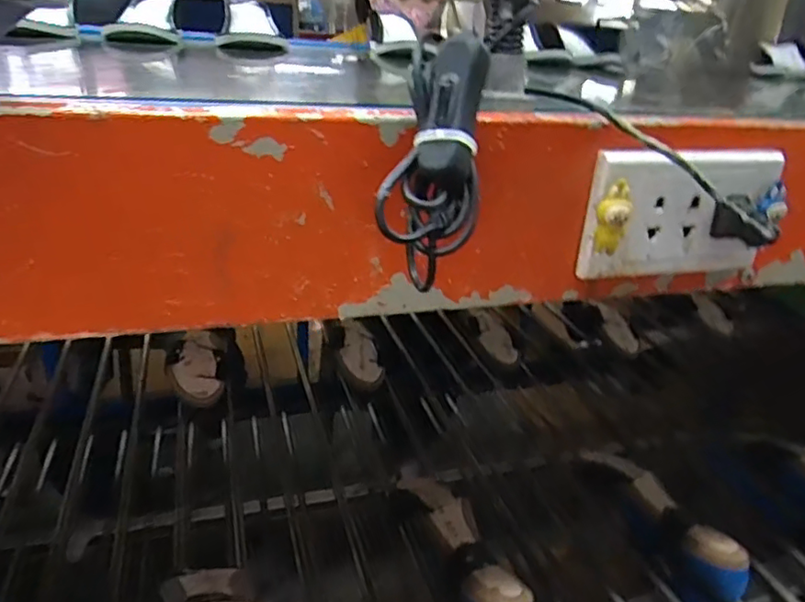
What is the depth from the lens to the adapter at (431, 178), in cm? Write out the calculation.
Edge pixels: (443, 43), (425, 292)
Actual size parallel to the image plane ≈ 10.7 cm
Apparent size = √((443 - 425)² + (292 - 43)²) = 250 px
Focal length ≈ 610 px
Depth = focal length × actual size / apparent size = 610 × 10.7 / 250 = 26.1 cm
